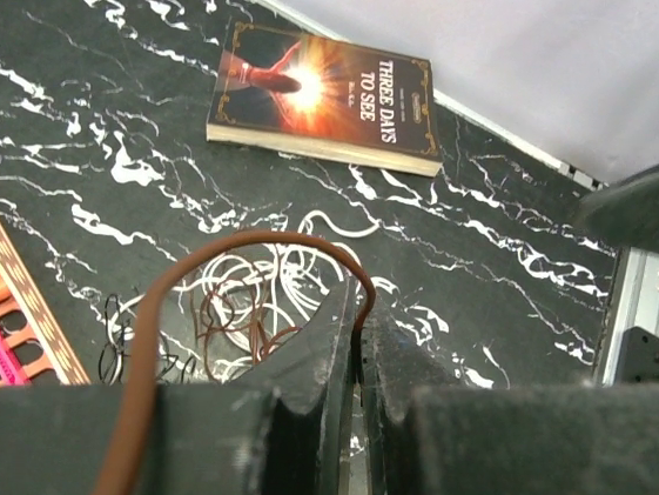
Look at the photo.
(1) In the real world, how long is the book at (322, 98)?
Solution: 20.6 cm, roughly.
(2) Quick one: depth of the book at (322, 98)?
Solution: I'd estimate 47.3 cm.
